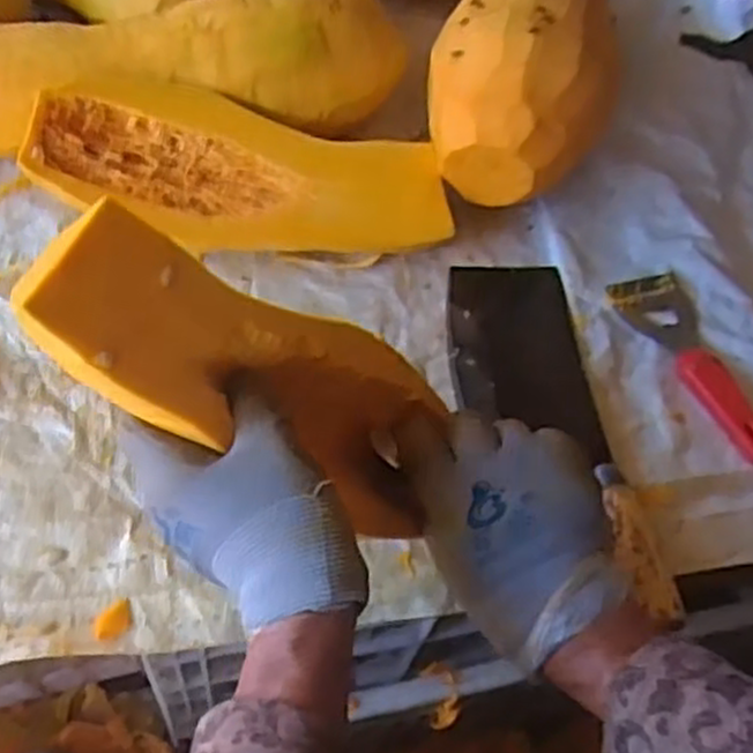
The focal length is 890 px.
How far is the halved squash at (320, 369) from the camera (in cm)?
43.4
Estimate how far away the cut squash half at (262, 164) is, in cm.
61.8
